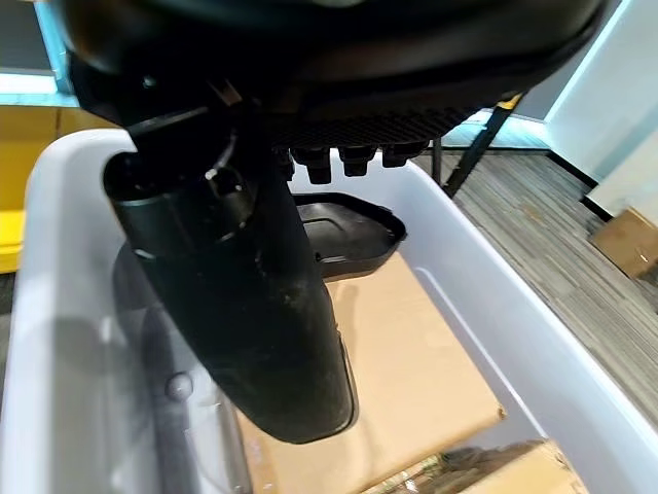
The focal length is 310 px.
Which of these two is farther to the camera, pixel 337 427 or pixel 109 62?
pixel 337 427

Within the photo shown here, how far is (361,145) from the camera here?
0.083 metres

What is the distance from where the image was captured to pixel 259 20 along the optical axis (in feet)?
0.151

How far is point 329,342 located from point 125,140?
0.930 ft

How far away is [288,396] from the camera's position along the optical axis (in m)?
0.088

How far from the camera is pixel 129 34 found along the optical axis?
45 millimetres

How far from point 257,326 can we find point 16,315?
213 mm

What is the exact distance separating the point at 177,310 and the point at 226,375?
23mm

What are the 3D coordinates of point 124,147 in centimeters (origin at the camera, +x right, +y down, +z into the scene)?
(-17.7, -9.4, 27.3)

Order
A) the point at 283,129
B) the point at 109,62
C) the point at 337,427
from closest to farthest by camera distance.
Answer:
the point at 109,62 → the point at 283,129 → the point at 337,427

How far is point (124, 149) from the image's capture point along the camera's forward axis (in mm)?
274

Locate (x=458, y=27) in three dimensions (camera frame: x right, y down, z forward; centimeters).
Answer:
(2.0, -3.5, 4.8)

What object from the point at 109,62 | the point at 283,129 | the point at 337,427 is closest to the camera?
the point at 109,62

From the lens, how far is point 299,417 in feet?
0.314

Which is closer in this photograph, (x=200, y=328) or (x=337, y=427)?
(x=200, y=328)

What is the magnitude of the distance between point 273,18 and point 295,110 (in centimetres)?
1.6

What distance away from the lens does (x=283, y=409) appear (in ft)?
0.296

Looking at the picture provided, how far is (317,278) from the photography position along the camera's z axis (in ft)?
0.257

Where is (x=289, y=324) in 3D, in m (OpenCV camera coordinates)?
(-0.009, 0.017, 0.073)

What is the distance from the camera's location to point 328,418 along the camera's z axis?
4.12 inches

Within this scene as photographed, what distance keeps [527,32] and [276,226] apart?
5.3cm

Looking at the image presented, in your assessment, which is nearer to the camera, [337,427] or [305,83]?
[305,83]
